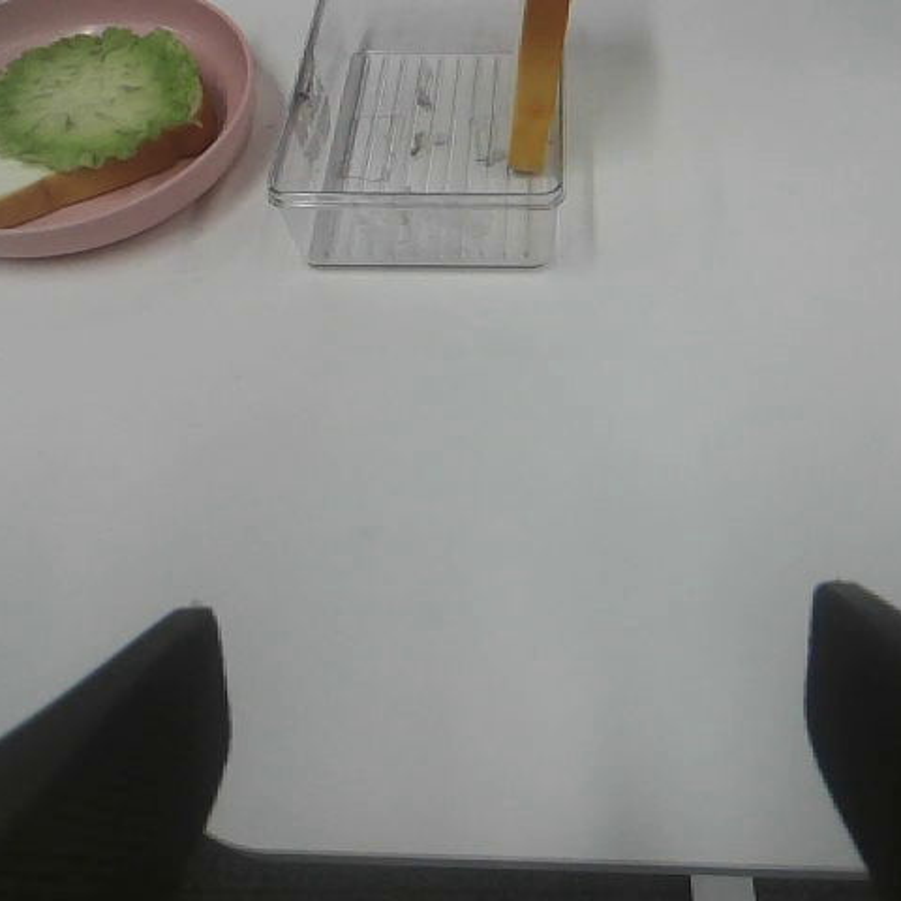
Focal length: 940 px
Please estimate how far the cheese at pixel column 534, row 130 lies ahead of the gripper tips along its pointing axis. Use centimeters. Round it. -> approx. 38 centimeters
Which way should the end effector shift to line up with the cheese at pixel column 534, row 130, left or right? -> right
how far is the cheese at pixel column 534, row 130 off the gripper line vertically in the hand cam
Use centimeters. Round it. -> 4 centimeters up
